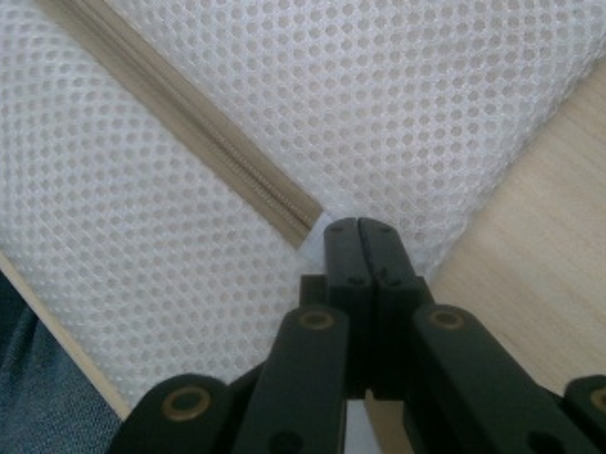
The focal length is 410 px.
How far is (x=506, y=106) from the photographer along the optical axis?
99mm

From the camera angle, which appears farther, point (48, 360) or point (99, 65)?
point (48, 360)

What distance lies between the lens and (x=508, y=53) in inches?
3.82

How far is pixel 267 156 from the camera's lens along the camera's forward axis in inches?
4.60

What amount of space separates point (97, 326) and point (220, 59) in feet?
0.28

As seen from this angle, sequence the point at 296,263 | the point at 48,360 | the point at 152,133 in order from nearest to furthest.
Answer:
the point at 296,263 < the point at 152,133 < the point at 48,360

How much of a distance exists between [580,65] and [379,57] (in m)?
0.05

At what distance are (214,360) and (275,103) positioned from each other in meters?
0.07

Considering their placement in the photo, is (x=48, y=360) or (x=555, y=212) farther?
(x=48, y=360)

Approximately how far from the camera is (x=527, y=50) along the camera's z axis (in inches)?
3.92

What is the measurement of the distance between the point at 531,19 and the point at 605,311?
75 mm

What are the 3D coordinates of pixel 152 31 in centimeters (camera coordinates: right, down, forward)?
(-4.7, -6.1, 12.9)

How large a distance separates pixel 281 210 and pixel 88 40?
0.287 feet

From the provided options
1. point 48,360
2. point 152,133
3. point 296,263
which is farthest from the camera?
point 48,360

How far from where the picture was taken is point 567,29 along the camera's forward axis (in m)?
0.10

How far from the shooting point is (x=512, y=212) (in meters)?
0.10

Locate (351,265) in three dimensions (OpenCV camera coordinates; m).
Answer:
(0.009, 0.007, 0.079)

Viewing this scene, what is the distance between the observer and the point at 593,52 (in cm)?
9.9

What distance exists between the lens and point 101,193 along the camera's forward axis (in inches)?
4.84

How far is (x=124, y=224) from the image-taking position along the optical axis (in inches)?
4.77

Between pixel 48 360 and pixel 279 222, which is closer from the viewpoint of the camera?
pixel 279 222

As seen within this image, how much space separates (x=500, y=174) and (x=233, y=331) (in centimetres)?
7.8

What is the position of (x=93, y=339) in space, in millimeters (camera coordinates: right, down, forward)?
(-61, 33, 122)
